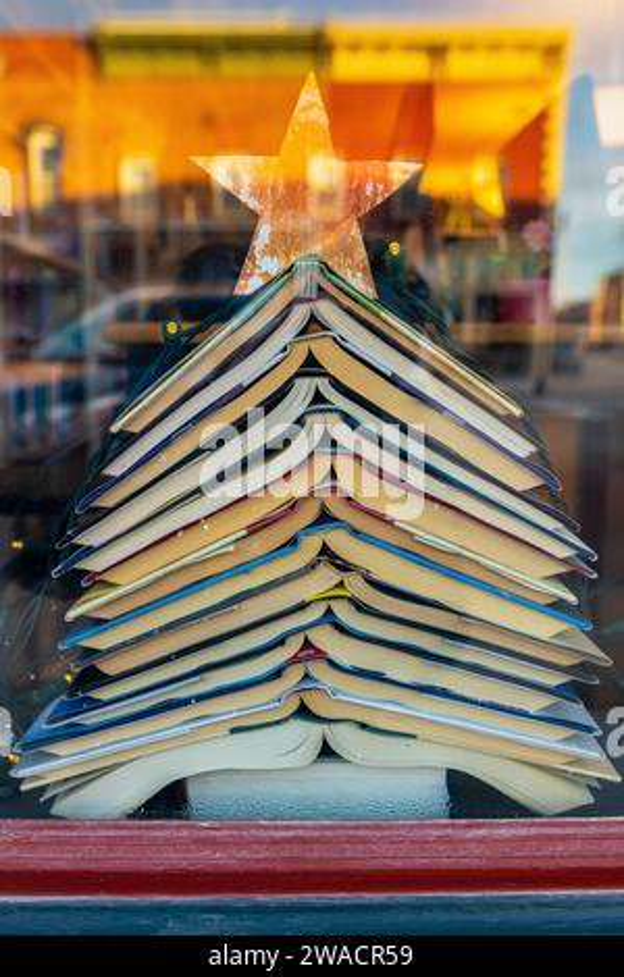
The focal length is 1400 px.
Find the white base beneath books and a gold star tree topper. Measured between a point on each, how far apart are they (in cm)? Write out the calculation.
White base beneath books: pixel (319, 793), depth ≈ 80.6 cm
Gold star tree topper: pixel (306, 198), depth ≈ 81.9 cm
Offset across the image ≈ 34.6 cm
Depth offset = 81.9 - 80.6 = 1.3 cm
Straight-line distance = sqrt(offset across the image^2 + depth offset^2) = sqrt(34.6^2 + 1.3^2) = 34.6 cm
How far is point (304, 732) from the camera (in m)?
0.810
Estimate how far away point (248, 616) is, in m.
0.802
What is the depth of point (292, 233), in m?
0.810
